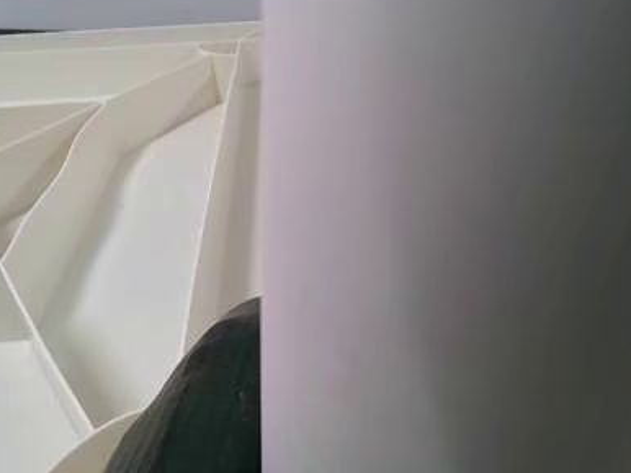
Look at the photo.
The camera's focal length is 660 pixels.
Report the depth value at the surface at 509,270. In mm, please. 52
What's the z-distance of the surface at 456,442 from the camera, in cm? 5.8
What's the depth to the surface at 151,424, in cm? 6.2
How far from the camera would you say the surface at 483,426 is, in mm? 57
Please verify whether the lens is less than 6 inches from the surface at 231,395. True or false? True
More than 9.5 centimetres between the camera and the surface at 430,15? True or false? False
